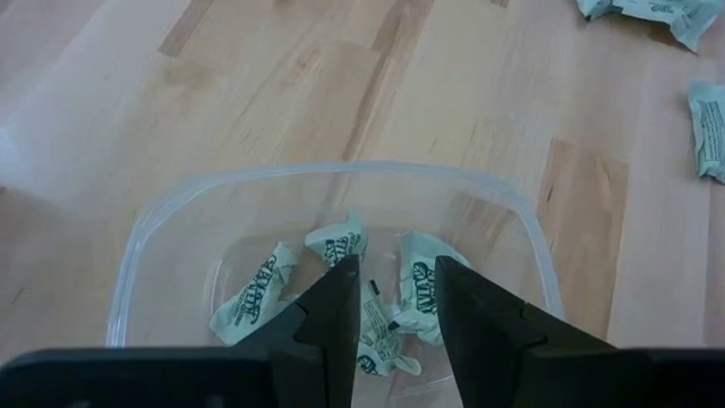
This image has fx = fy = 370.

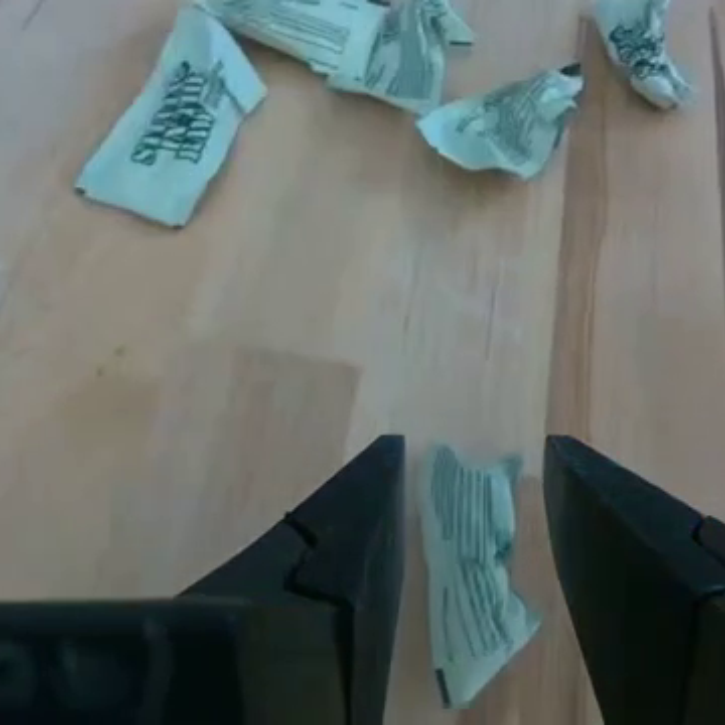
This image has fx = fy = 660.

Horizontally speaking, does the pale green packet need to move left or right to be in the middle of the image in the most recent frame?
left
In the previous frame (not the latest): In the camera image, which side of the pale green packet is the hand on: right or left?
left
